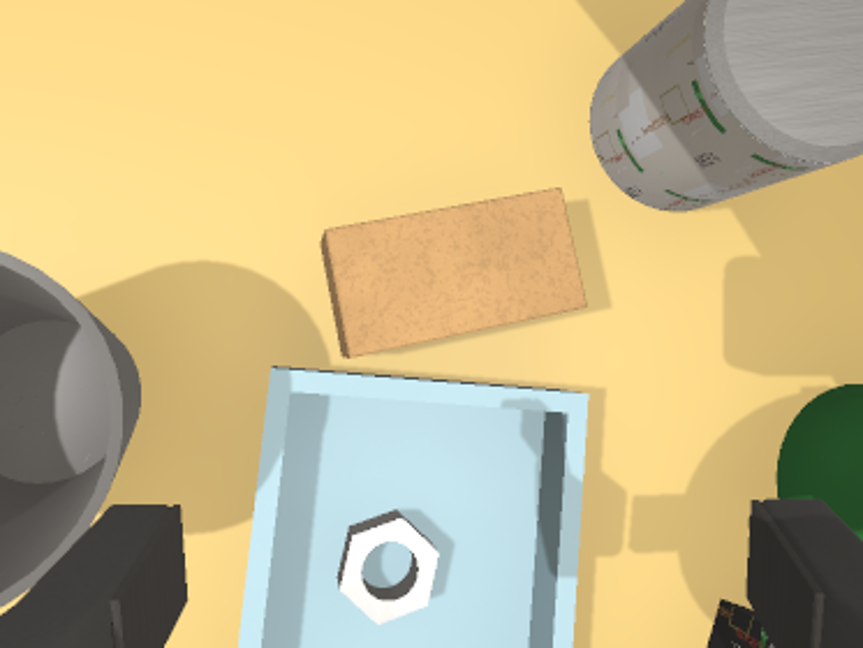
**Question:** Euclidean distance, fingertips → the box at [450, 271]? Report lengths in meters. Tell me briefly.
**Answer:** It's 0.180 m.

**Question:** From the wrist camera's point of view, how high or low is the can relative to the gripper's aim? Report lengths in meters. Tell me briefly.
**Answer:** Go 0.063 m up.

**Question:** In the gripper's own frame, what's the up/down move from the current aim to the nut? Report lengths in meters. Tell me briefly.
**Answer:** Offset is 0.121 m down.

